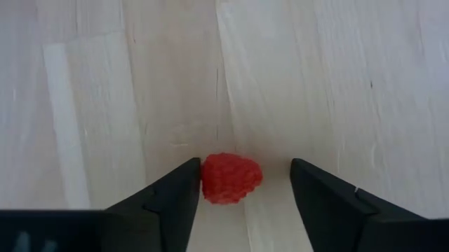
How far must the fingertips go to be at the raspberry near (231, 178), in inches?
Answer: Around 0.6 inches to the raspberry near (231, 178).
